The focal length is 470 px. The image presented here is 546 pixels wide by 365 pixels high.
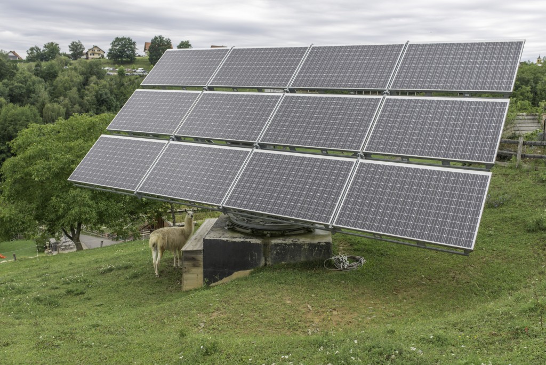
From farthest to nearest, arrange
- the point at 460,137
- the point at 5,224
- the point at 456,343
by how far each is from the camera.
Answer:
the point at 5,224, the point at 460,137, the point at 456,343

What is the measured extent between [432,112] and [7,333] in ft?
42.1

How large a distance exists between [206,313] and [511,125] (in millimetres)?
23955

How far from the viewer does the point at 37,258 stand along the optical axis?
26266 mm

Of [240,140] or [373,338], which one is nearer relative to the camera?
[373,338]

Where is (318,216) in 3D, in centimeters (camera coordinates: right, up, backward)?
(115, -85, -1179)

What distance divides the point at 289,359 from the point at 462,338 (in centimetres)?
343

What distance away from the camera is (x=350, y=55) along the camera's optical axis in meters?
15.5

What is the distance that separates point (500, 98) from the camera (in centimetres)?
1214

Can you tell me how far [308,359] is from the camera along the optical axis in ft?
30.1

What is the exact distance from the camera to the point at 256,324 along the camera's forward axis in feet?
37.4

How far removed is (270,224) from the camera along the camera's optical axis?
14.9 m

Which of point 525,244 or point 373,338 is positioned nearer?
point 373,338

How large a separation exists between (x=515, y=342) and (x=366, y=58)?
31.3 feet

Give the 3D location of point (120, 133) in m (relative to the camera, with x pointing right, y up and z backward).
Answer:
(-6.03, 1.93, -18.48)

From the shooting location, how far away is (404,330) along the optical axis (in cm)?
998

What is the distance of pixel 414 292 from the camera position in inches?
500

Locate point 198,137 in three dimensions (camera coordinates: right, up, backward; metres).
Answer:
(-2.47, 1.48, -15.55)

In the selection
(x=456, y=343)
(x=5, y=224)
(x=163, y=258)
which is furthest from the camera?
(x=5, y=224)

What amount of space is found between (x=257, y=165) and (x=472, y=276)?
6.90 metres

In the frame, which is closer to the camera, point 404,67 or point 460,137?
point 460,137

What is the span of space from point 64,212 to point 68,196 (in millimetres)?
1169

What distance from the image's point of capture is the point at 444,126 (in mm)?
12148
